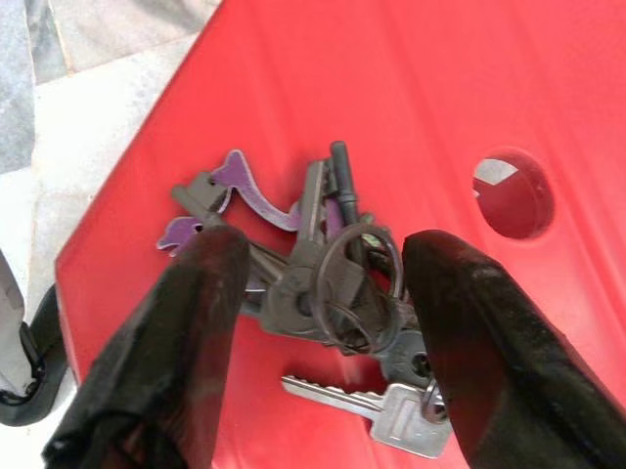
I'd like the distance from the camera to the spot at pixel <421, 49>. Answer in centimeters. I'd say 15 centimeters.
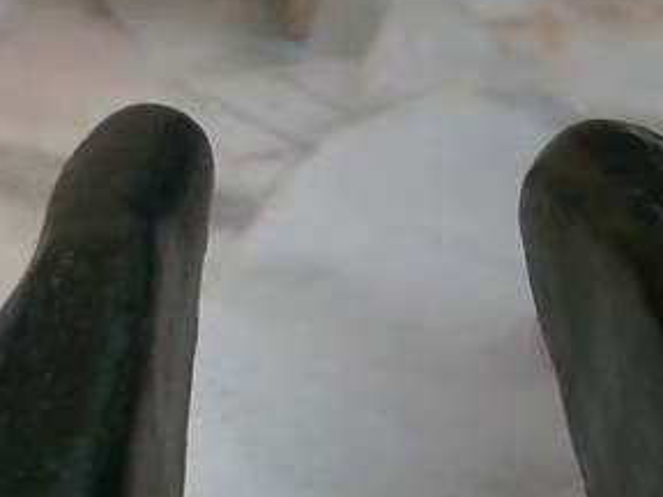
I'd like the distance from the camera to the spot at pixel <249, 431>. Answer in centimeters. I'd say 67 centimeters.
